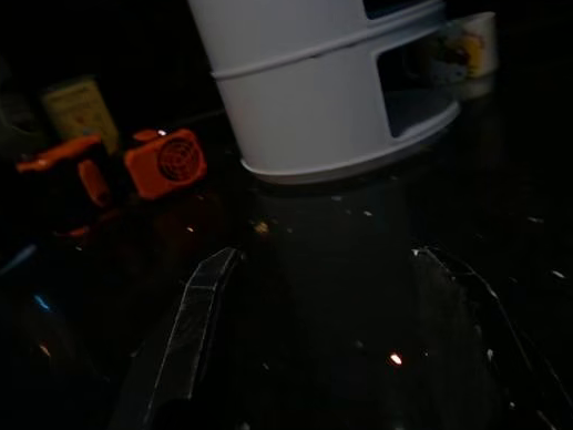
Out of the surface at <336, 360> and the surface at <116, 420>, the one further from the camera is the surface at <336, 360>.
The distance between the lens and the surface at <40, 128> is 20 inches.
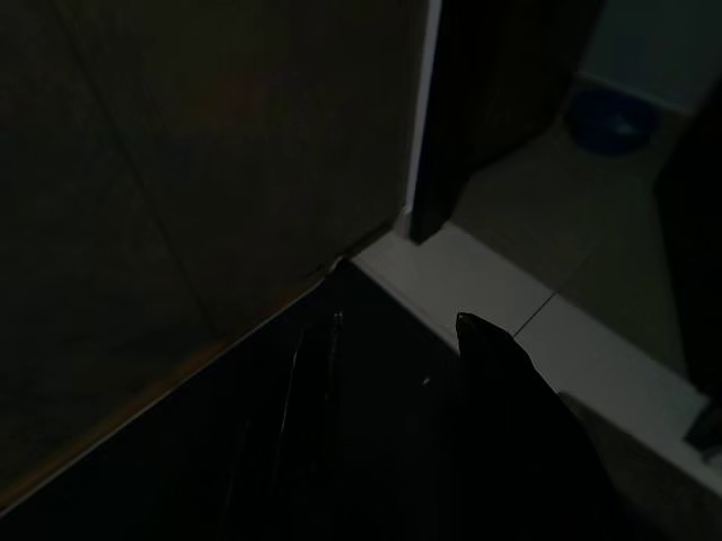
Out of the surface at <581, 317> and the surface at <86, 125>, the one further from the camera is the surface at <581, 317>.
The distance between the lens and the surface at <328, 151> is 30 inches.
